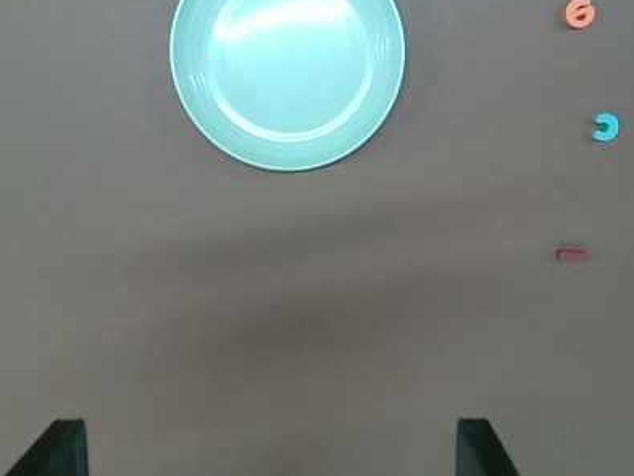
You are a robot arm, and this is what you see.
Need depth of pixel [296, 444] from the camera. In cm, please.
Approx. 62.7 centimeters.

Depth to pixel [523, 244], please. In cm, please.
Approx. 58.6 centimeters.

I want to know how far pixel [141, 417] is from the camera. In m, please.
Approx. 0.616 meters.

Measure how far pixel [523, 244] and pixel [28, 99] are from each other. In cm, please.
Approx. 46.9 centimeters.

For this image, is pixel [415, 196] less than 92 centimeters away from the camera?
Yes.

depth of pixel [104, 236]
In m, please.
Approx. 0.574 meters.

